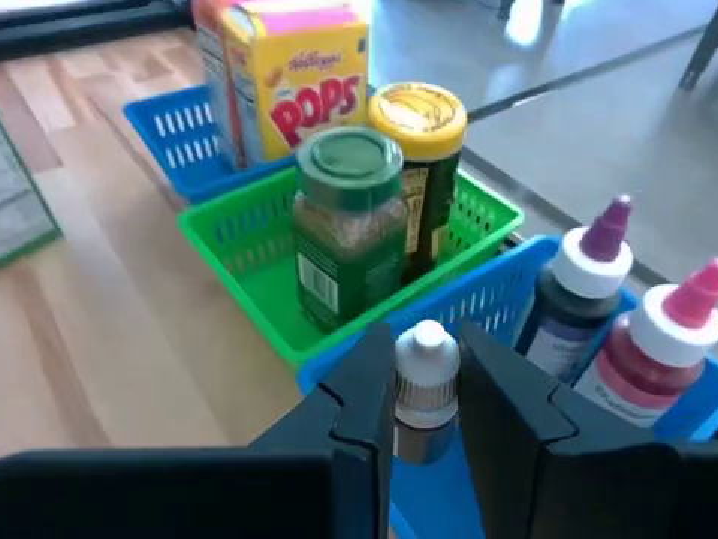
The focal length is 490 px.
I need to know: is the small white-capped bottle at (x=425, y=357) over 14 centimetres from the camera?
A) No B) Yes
A)

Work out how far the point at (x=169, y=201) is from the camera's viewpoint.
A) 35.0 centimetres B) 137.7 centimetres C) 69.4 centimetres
A)

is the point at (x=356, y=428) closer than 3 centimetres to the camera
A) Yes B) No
B)

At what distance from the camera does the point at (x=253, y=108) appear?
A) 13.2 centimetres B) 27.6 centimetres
B)

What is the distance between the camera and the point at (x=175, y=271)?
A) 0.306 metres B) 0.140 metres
A)

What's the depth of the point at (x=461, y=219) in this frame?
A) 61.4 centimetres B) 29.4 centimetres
B)

